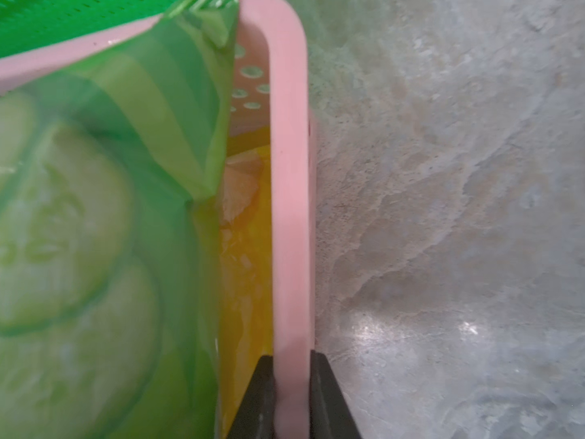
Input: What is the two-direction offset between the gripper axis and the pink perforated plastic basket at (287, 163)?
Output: left 0.2 centimetres, then up 6.5 centimetres
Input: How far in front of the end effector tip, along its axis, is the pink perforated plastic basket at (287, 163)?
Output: approx. 1.1 centimetres
